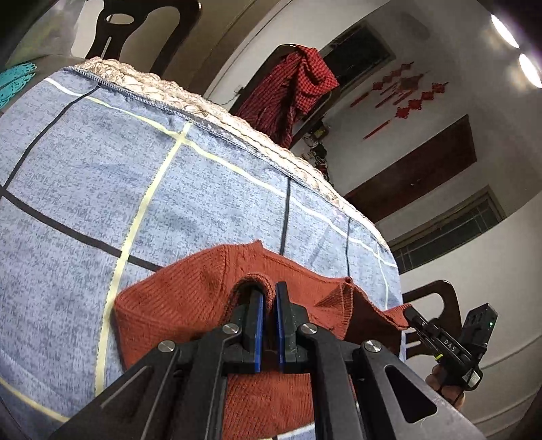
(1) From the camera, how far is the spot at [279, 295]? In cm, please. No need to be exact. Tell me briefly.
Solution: Roughly 11 centimetres.
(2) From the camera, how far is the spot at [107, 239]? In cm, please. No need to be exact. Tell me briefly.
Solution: Roughly 14 centimetres.
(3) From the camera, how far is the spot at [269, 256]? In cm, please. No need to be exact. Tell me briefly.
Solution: Roughly 24 centimetres.
